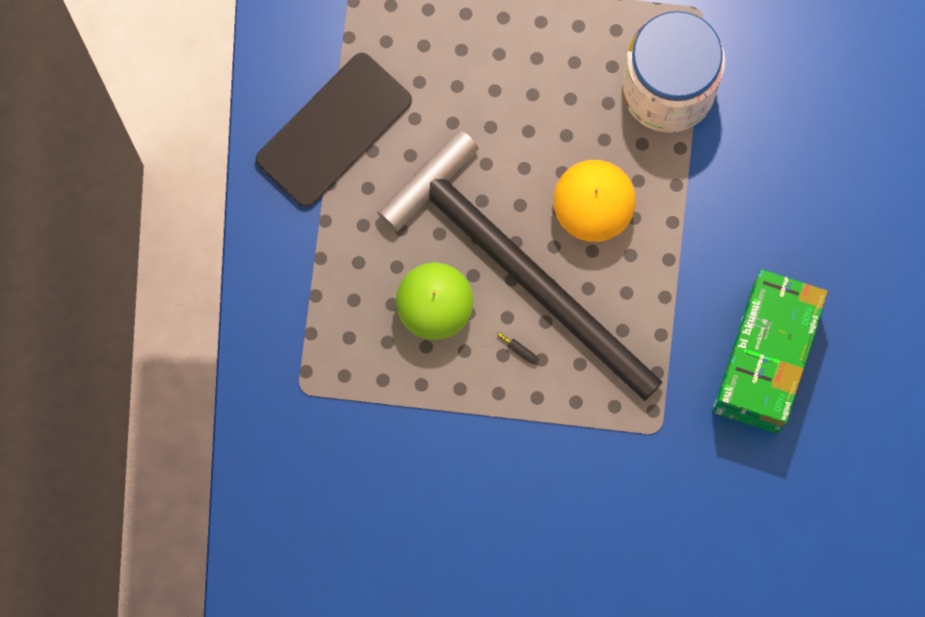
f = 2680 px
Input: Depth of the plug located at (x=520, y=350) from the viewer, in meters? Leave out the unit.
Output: 2.49
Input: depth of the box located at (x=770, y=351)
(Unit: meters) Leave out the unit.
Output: 2.43
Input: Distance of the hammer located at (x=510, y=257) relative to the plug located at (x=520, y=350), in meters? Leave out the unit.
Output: 0.09
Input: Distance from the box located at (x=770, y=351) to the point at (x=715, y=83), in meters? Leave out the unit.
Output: 0.25
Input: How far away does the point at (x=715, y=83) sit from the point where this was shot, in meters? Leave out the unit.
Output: 2.45
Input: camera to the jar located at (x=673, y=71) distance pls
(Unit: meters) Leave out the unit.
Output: 2.43
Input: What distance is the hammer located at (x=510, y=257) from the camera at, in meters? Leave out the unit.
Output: 2.49
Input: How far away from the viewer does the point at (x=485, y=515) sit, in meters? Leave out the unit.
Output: 2.47
